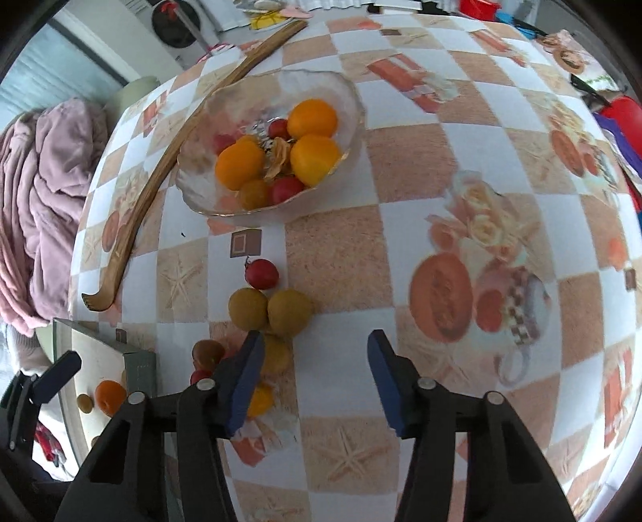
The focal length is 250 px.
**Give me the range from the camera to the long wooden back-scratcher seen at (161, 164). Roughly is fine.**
20 centimetres

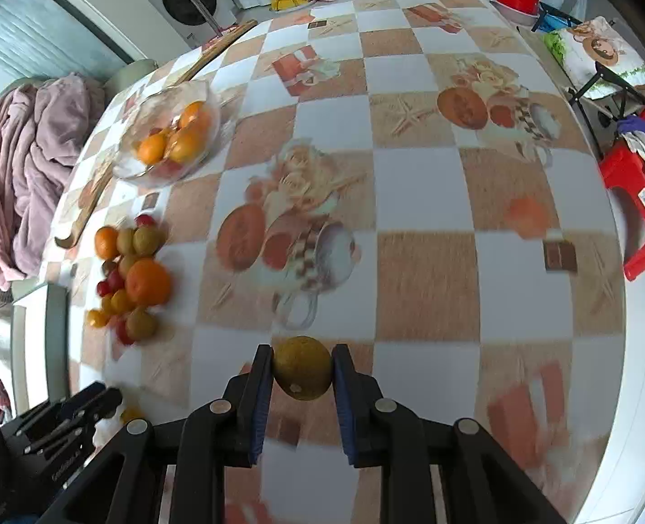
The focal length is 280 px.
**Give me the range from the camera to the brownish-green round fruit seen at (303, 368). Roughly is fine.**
10 centimetres

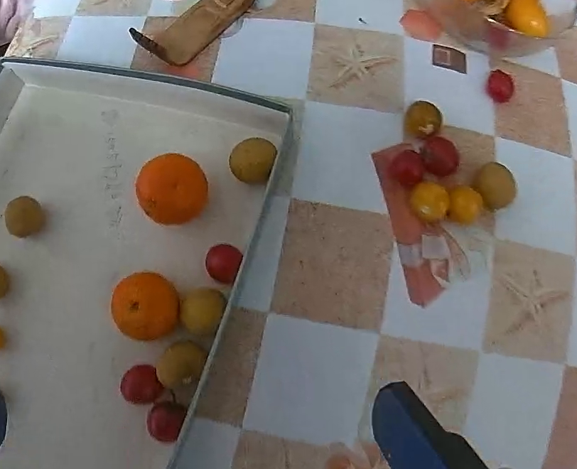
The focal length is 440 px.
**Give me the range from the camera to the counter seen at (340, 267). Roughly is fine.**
24 centimetres

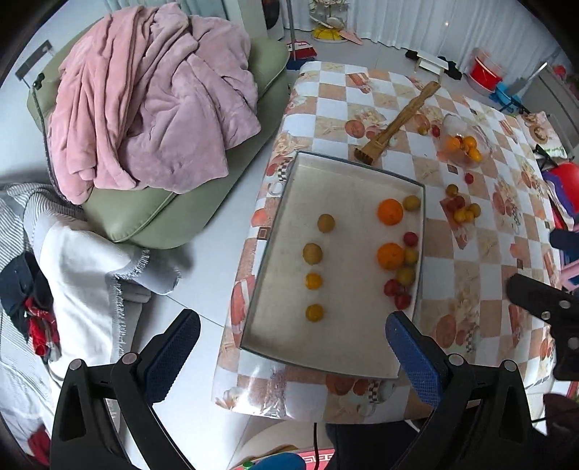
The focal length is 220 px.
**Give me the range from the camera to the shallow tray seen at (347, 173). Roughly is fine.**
33 centimetres

